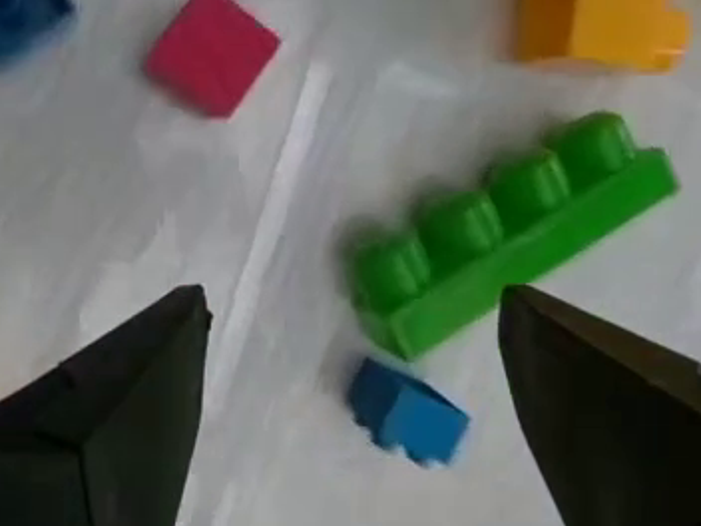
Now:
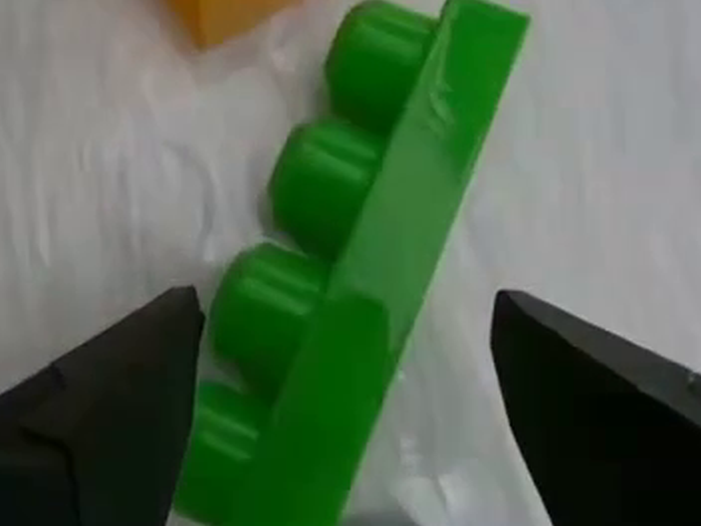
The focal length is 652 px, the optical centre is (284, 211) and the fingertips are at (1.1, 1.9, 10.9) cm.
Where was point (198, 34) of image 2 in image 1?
[522, 57]
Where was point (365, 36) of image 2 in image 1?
[601, 135]
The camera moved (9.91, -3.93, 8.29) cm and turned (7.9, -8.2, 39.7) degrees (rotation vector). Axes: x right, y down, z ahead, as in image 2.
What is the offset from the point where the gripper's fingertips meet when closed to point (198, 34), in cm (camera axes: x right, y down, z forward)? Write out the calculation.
Same point in image 1: (522, 57)
Lens distortion: small
Without the rotation = (522, 57) rotated by (-7.9, 8.2, -39.7) degrees = (486, -10)
Shift in x = 486 - 198 = 288 px
Pixels from centre = 486 - 284 = 202 px
Depth = (focal length · move right - pixels from centre · move ahead) / shift = (652 · 9.91 - 202 · 8.29) / 288 = (6461.32 - 1674.58) / 288 = 4786.74 / 288 = 16.6 cm
Right of the camera = (x - centre x) · depth / focal length = (198 - 284) · 16.6 / 652 = -2.2 cm
Down from the camera = (y - centre y) · depth / focal length = (34 - 211) · 16.6 / 652 = -4.5 cm
From the fingertips = (right, down, depth) - fingertips = (-2.2, -4.5, 16.6) - (1.1, 1.9, 10.9) = (-3.3, -6.4, 5.7) cm
Is that point where the fingertips would close? no
